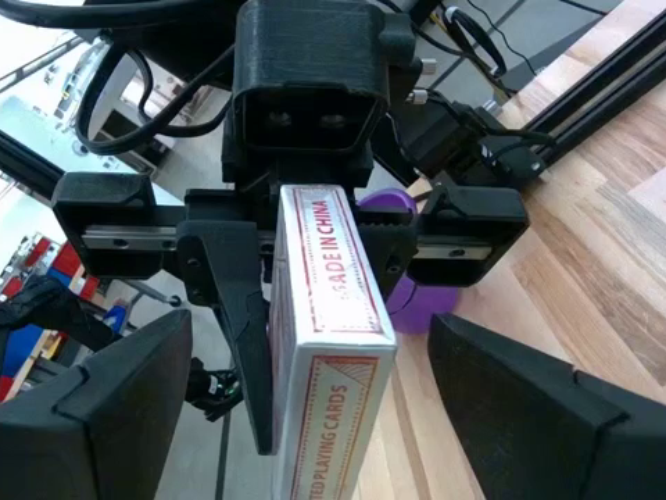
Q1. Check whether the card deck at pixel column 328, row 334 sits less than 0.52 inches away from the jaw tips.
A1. no

